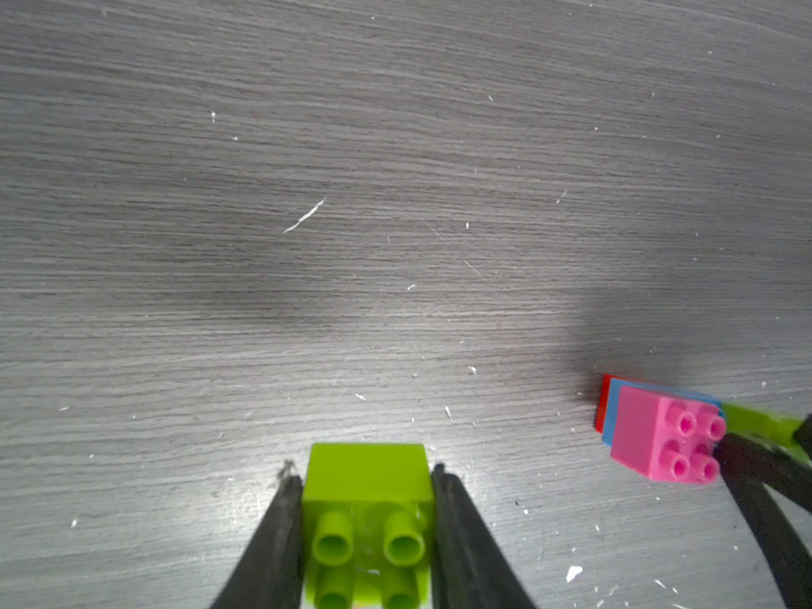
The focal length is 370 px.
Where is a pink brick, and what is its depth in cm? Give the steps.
Location: (669, 431)
Opposite edges: (660, 480), (676, 397)
Size in the image = √((676 − 660)² + (480 − 397)²) = 85 px
True size ≈ 3.2 cm
Depth = focal length × true size / size in the image = 370 × 3.2 / 85 = 13.9 cm
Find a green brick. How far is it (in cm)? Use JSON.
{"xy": [370, 490], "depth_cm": 8.1}
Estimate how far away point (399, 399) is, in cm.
18.4
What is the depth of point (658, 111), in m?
0.213
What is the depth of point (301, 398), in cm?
17.4
